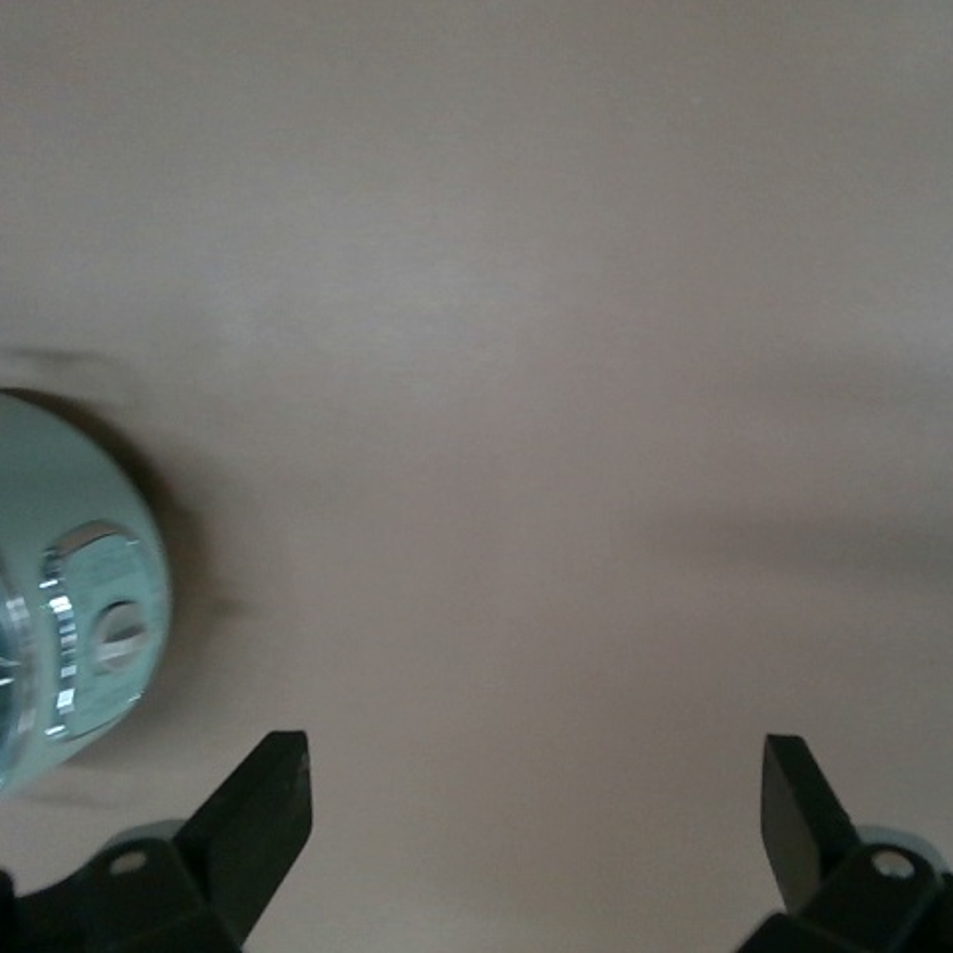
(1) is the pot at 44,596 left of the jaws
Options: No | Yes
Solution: Yes
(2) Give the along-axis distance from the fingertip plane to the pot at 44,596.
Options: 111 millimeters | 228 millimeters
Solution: 228 millimeters
